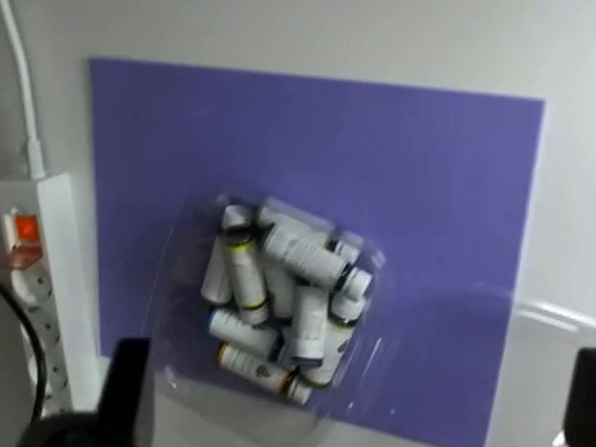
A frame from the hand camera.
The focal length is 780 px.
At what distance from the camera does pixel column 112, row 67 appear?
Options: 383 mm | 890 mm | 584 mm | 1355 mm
584 mm
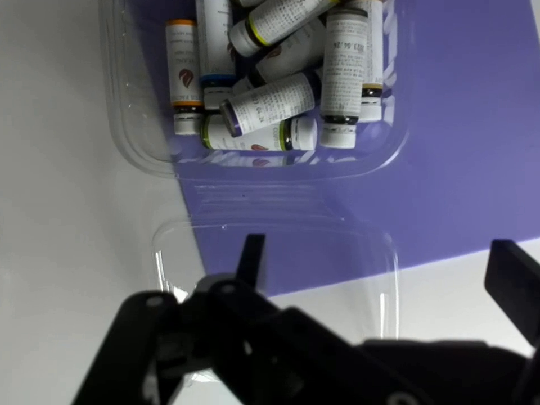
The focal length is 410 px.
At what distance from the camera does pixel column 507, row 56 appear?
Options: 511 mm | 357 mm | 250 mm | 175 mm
250 mm
